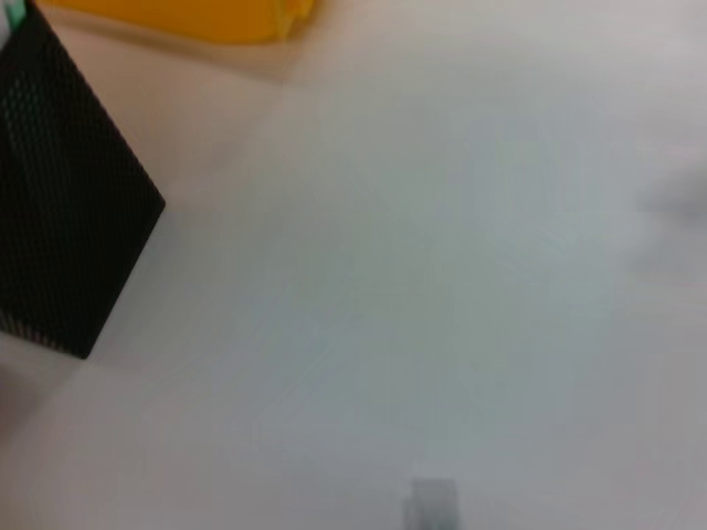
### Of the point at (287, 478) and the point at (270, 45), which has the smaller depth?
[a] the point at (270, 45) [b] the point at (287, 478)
b

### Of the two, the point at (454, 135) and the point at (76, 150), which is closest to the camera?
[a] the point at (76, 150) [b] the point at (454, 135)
a

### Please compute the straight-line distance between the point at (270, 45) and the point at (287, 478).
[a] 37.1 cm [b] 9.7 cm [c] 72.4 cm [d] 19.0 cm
d

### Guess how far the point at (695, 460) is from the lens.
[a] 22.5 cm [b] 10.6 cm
a

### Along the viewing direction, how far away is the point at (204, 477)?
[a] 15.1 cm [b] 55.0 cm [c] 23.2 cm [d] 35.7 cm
c

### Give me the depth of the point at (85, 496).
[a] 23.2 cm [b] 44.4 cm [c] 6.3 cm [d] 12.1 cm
a

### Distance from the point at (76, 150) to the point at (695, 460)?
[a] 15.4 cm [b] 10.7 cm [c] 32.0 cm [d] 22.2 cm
d

